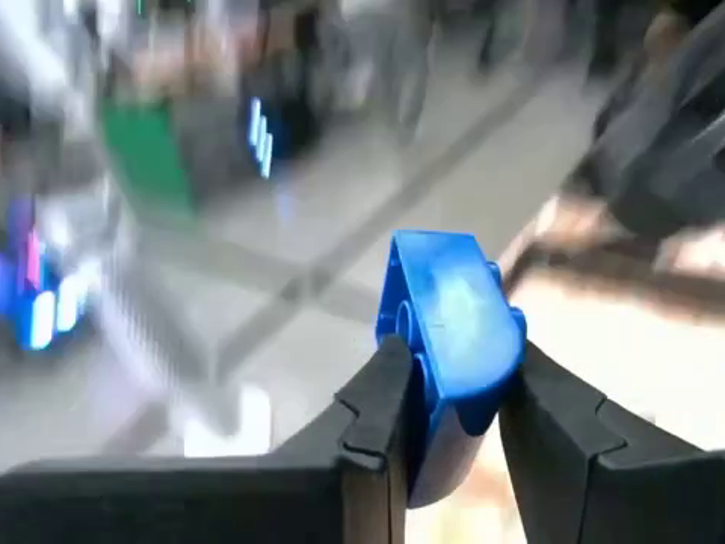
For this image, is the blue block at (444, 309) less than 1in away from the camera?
Nope
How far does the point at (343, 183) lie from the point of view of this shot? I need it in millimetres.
3323mm
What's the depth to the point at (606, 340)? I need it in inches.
23.0in
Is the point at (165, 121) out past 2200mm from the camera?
Yep
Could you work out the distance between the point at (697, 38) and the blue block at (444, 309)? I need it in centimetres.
18.2cm
